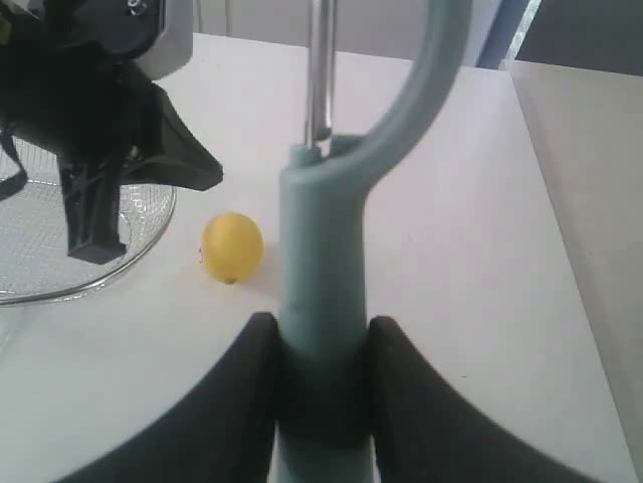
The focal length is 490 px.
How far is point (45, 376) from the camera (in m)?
0.392
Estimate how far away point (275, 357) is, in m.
0.106
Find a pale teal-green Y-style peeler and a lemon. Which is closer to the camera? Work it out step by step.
Pale teal-green Y-style peeler: at (325, 443), depth ≈ 10.2 cm
Lemon: at (231, 238), depth ≈ 42.9 cm
Comparison: 10.2 < 42.9
Answer: pale teal-green Y-style peeler
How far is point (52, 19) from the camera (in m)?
0.260
